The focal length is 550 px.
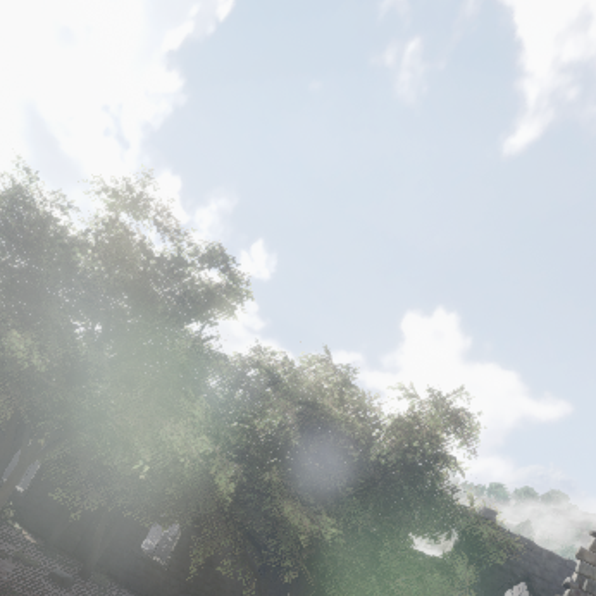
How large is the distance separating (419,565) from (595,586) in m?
5.14

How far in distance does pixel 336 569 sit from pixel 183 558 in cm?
1432

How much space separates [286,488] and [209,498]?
9.14 ft

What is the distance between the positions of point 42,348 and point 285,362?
7.13 metres

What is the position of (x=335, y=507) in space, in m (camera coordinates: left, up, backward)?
(-1.11, -6.43, -15.97)

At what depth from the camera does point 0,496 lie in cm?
1458

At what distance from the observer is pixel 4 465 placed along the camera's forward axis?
15.6 meters

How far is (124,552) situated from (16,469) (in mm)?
14094

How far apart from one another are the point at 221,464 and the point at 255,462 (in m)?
5.75

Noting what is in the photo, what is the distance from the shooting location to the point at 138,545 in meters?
26.7

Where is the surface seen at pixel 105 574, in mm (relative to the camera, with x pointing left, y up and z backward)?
(9677, -13994, -25483)

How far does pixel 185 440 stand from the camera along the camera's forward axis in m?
14.3

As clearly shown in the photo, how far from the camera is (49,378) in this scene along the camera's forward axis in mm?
15326

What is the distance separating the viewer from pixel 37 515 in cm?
2649

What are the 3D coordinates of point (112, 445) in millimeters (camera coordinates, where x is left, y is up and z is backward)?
(5258, -4253, -14911)

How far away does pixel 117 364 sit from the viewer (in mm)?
16433

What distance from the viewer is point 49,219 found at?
15536 mm

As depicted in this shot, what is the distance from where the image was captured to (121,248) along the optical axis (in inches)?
562
